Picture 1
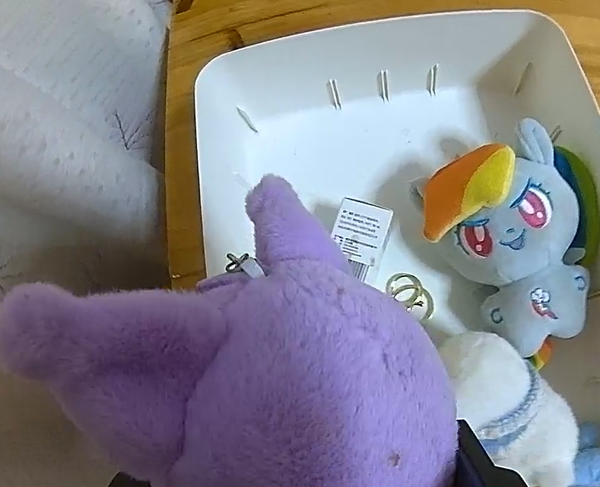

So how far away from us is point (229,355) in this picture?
7.5 cm, roughly.
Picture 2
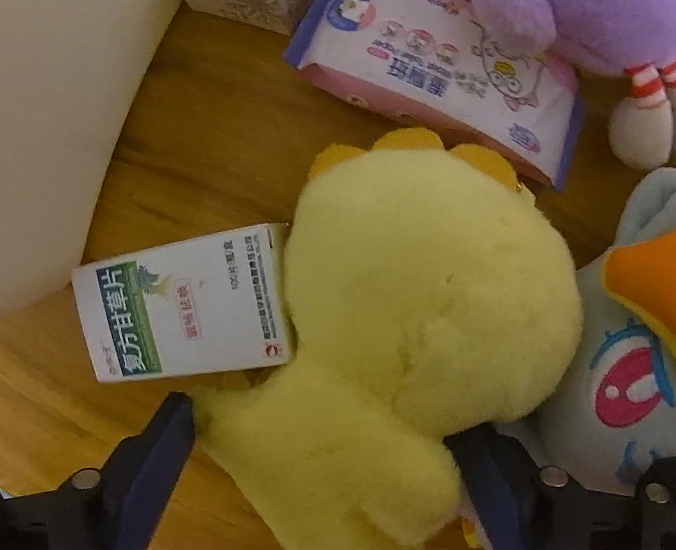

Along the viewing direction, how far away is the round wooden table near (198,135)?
Estimated at 14.5 cm.
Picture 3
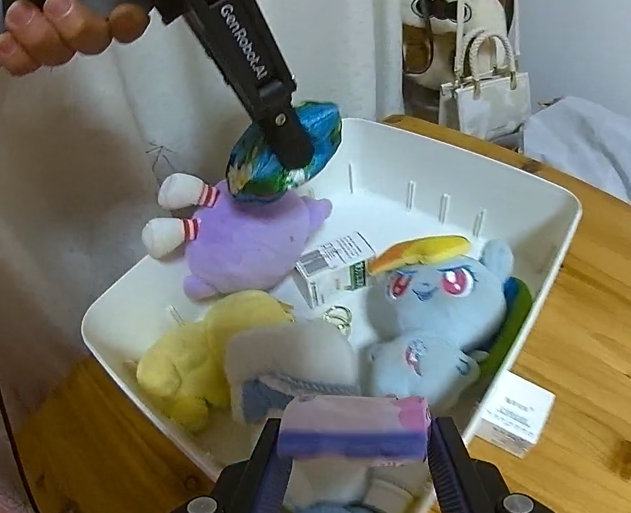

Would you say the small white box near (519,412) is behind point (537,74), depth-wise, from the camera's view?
no
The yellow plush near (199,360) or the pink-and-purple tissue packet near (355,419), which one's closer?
I'd say the pink-and-purple tissue packet.
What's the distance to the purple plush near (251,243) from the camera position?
26.7 cm or so.
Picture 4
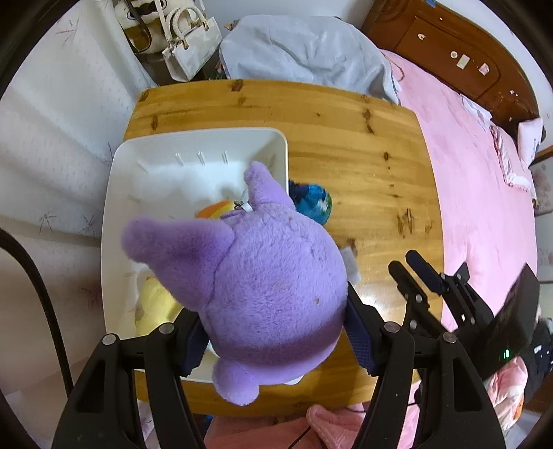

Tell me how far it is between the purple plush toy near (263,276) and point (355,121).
Looks like 48.0 cm.
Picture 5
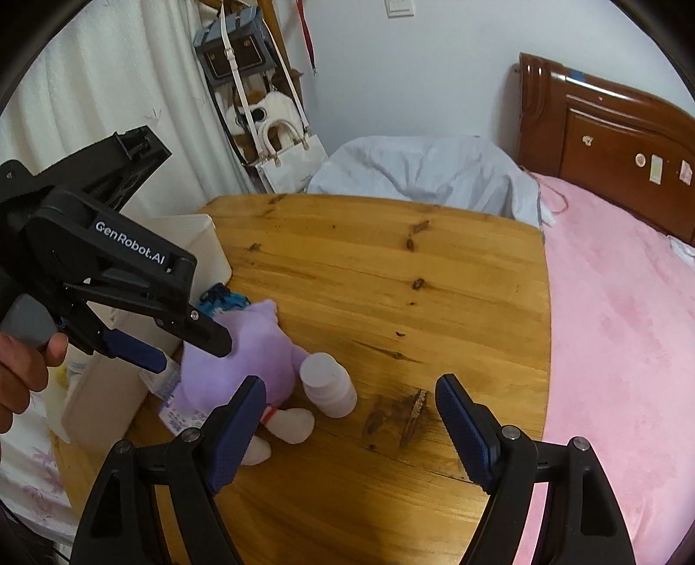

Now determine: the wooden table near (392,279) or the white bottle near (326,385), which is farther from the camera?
It would be the wooden table.
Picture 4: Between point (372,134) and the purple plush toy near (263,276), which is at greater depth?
Point (372,134) is farther.
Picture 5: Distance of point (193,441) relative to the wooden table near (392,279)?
Approximately 23.1 cm.
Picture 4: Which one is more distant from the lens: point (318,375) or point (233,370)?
point (318,375)
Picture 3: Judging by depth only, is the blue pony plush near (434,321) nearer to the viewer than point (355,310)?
yes
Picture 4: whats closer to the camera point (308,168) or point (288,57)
It looks like point (308,168) is nearer.
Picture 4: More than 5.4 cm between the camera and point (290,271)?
yes
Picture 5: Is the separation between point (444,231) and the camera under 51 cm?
yes
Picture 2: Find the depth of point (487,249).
That's 8.6 cm.
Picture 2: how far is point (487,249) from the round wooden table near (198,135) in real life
I'd say 11.9 cm.
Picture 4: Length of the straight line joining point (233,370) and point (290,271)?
I get 5.1 cm.
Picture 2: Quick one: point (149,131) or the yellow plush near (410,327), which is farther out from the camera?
It would be point (149,131).
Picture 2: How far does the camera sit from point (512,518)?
It's 7.0 cm away.
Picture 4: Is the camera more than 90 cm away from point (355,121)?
no
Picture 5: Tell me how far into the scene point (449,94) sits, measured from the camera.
Roughly 61.0 cm.
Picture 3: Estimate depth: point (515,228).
Roughly 32.5 cm from the viewpoint.
